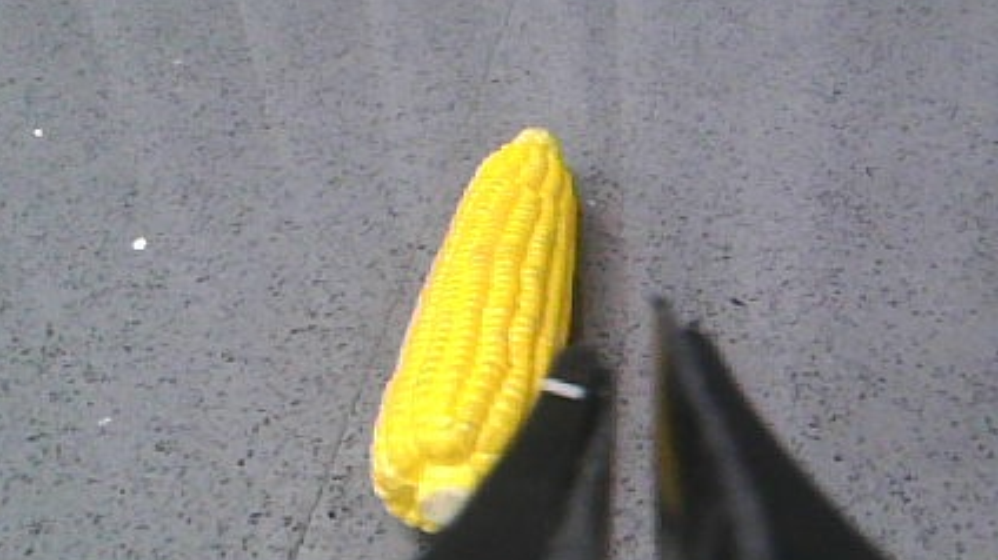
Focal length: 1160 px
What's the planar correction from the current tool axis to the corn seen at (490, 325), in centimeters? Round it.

4 centimeters to the left, 10 centimeters down

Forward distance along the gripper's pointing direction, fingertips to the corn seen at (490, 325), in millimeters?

193 millimeters

